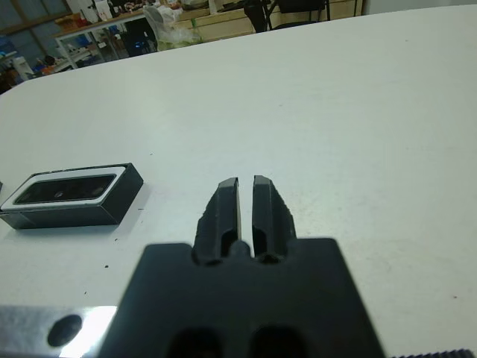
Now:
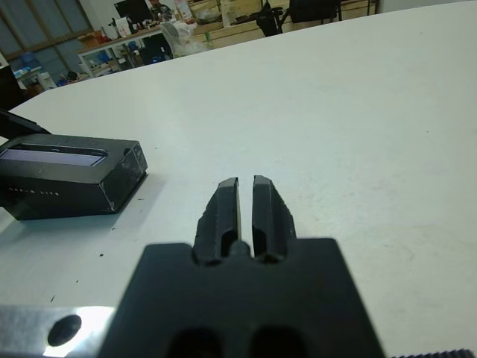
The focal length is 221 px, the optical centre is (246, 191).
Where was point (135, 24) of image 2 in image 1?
[116, 7]
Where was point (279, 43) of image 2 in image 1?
[269, 41]
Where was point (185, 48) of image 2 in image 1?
[170, 34]
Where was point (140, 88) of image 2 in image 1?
[128, 83]
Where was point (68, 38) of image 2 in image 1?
[44, 20]
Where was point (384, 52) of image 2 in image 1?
[371, 60]
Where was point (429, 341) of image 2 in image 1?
[402, 342]
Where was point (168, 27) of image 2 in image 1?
[152, 12]
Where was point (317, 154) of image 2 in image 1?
[308, 167]
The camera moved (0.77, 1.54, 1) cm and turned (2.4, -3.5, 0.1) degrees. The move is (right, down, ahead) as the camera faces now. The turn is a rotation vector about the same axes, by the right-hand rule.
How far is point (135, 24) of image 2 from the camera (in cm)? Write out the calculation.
Same point in image 1: (116, 7)
Lens distortion: small
Corrected for the turn = (116, 7) rotated by (-2.4, 3.5, -0.1) degrees = (137, 28)
Parallax in y = 28 - 24 = 4 px, too small to triangulate
Depth by eye ≈ 322.0 cm
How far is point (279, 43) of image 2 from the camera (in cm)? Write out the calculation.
Same point in image 1: (269, 41)
Lens distortion: small
Corrected for the turn = (269, 41) rotated by (-2.4, 3.5, -0.1) degrees = (282, 53)
Parallax in y = 53 - 43 = 10 px
Pixels from centre = 53 - 191 = -138 px
Depth = (focal length * move down - pixels from centre * move ahead) / parallax = (221 * 1.54 - (-138) * 1) / 10 = (340.34 - (-138)) / 10 = 478.34 / 10 = 47.8 cm
